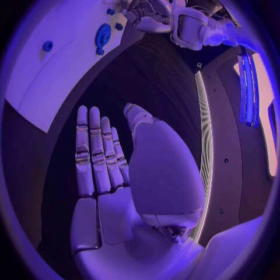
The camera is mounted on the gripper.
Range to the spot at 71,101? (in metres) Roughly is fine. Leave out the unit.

0.19

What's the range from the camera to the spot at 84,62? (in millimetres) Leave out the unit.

149

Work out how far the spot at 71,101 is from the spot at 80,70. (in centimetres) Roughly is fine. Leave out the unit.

9

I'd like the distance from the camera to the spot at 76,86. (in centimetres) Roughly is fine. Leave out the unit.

18

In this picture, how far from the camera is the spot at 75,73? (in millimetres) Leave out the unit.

140

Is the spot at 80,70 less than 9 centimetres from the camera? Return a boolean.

false

